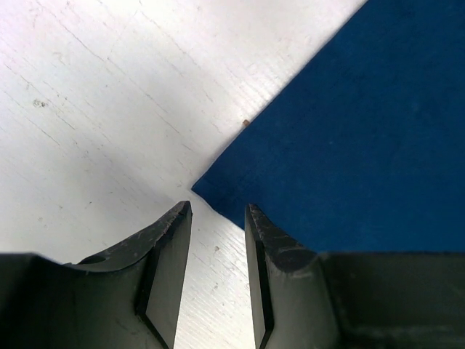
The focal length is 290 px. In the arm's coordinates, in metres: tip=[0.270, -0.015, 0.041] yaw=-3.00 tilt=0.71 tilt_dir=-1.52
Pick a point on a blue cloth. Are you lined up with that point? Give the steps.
Blue cloth: pixel (351, 160)
Going straight down, the gripper lands at: (215, 197)
Gap right in the picture ≈ 0.081 m
Gap up in the picture ≈ 0.023 m
Picture right, in the arm's axes = (cos(yaw), sin(yaw)) = (cos(-3.00), sin(-3.00)) = (-0.990, -0.141)
Picture up, in the arm's axes = (-sin(yaw), cos(yaw)) = (0.141, -0.990)
Move = gap right · picture right + gap up · picture up = 0.081 · (-0.990, -0.141) + 0.023 · (0.141, -0.990) = (-0.077, -0.034) m
Goal = tip + move = (0.270, -0.015) + (-0.077, -0.034) = (0.193, -0.049) m
Length of the move = √((-0.077)² + (-0.034)²) = 0.084 m
Lined up (within 0.02 m)? 0.084 ≥ 0.02, so no
